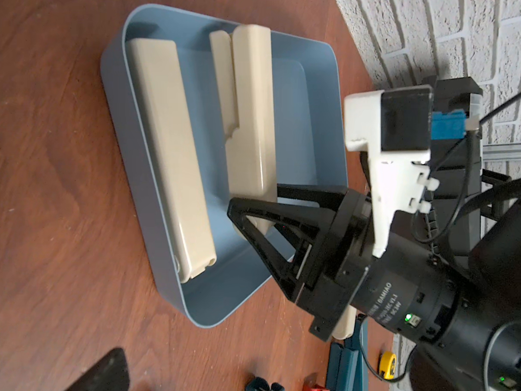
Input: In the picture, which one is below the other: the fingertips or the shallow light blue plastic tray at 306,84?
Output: the fingertips
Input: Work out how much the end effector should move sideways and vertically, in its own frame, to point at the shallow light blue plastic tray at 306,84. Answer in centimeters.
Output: right 4.2 / up 3.2
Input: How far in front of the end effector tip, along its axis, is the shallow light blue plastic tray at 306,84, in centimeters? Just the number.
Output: 32.7
